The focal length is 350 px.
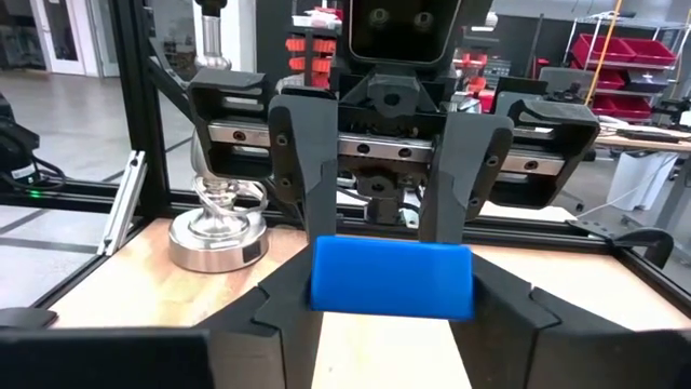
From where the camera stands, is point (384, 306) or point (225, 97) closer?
point (384, 306)

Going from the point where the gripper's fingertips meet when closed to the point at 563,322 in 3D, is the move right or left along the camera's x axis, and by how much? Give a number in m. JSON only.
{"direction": "right", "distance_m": 0.026}

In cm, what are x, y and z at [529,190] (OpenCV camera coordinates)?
(9.7, -0.3, 18.3)

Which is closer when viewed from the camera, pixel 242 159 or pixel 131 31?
pixel 242 159

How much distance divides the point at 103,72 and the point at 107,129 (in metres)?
2.460

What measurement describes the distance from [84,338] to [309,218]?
9.0cm

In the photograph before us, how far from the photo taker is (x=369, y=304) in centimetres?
7.5

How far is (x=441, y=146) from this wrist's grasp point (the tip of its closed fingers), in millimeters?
58

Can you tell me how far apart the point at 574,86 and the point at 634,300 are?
7.652 ft

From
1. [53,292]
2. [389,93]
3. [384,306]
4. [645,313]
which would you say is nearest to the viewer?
[384,306]

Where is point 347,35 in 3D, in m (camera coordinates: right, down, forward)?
(0.000, -0.073, 0.159)

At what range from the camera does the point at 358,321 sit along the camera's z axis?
364 millimetres

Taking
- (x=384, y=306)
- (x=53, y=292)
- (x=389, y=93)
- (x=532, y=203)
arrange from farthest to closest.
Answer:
(x=53, y=292) → (x=532, y=203) → (x=389, y=93) → (x=384, y=306)

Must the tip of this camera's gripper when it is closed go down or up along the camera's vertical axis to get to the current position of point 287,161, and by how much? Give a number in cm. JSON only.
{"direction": "up", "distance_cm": 3.4}

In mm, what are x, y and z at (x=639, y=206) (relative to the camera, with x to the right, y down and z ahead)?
(2399, 93, 2822)

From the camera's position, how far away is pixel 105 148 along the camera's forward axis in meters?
3.052

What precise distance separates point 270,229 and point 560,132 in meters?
0.426

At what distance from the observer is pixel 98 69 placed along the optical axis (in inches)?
208.60

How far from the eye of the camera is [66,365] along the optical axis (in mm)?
35

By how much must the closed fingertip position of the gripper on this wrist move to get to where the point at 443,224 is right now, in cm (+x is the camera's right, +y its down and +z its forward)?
(2.4, -0.8, 1.6)

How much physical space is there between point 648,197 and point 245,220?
134.92 inches

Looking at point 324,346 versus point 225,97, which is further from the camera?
point 324,346

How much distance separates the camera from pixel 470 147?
0.140 meters

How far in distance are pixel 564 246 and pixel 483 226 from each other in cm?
12.1

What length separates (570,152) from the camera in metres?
0.162

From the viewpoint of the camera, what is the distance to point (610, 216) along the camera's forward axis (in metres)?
2.682

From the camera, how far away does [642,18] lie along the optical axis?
4128 millimetres
